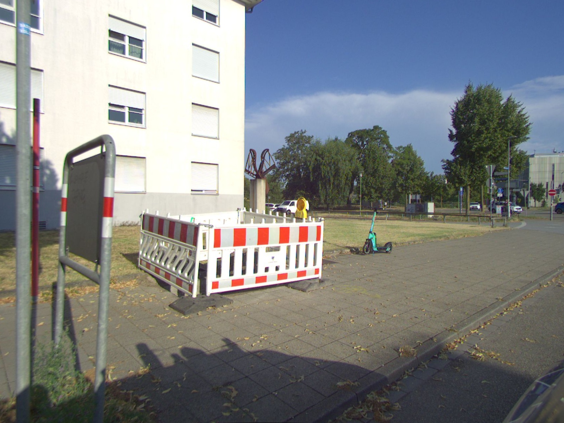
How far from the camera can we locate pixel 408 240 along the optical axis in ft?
39.2

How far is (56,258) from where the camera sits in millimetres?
6993

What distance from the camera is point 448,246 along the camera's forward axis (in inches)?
444

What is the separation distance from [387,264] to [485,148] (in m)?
28.6

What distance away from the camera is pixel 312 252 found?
8629mm

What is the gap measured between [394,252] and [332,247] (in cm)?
167

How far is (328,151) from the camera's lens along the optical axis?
5053 cm

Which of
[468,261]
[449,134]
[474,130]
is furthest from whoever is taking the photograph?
[449,134]

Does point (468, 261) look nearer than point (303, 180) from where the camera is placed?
Yes

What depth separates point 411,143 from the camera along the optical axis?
206 feet

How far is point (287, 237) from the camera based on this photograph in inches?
216

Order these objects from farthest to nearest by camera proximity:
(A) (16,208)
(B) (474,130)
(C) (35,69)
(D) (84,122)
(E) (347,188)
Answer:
1. (E) (347,188)
2. (B) (474,130)
3. (D) (84,122)
4. (A) (16,208)
5. (C) (35,69)

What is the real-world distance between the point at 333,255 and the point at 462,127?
30.8m

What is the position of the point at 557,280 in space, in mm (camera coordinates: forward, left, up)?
(7374, -5562, -1334)

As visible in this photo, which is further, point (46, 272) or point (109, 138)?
point (109, 138)

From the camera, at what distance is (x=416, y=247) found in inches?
425

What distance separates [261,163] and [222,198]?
5.46m

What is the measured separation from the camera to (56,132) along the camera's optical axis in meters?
12.4

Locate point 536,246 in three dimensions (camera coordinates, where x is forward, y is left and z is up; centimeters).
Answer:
(1203, -841, -110)

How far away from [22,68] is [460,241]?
13.8m

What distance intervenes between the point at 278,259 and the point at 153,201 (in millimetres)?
10018

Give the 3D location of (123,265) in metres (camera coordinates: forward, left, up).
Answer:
(6.30, 2.90, -0.95)

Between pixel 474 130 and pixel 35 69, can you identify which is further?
pixel 474 130
